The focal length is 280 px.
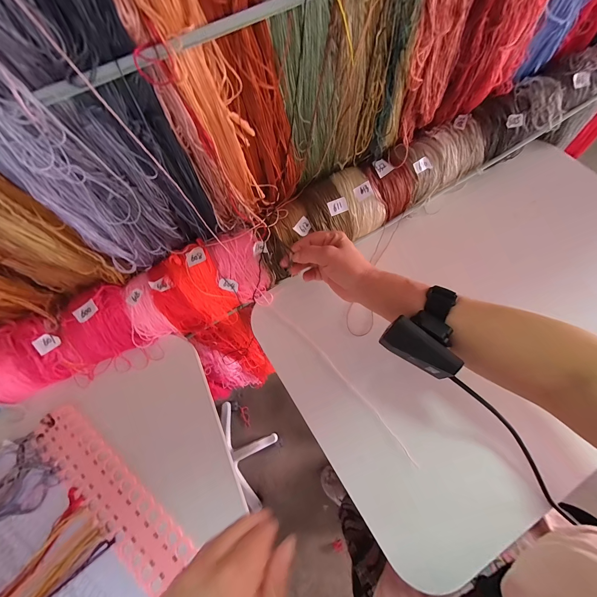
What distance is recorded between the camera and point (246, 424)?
1.191 meters

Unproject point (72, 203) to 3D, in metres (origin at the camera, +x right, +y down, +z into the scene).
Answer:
(-0.205, -0.086, 0.251)

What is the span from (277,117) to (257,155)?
0.138ft

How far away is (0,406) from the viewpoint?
348 mm

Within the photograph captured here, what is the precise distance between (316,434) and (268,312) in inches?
6.60

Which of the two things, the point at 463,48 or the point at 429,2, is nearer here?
the point at 429,2

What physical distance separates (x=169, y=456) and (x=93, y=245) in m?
0.253

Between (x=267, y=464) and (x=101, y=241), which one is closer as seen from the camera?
(x=101, y=241)

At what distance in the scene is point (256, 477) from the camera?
112.0 cm

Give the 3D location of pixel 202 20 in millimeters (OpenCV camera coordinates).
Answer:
(-68, -199, 199)

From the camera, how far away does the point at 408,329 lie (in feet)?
0.871

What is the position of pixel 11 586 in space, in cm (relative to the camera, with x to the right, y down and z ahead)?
(-30.8, 30.8, 29.7)

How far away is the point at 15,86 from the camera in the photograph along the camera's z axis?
17.6 centimetres

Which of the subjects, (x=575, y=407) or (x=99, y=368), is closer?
(x=575, y=407)

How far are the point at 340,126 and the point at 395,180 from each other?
0.349ft

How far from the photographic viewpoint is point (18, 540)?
0.310m

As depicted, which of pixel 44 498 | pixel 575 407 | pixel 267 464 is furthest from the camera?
pixel 267 464

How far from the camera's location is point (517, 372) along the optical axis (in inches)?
9.77

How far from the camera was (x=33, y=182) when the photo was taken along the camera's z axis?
0.221 m

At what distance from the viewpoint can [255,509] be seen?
1001 millimetres

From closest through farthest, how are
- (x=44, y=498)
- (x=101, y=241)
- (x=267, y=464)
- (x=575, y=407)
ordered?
(x=575, y=407) < (x=101, y=241) < (x=44, y=498) < (x=267, y=464)

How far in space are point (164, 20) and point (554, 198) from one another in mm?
679

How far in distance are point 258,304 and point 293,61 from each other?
268mm
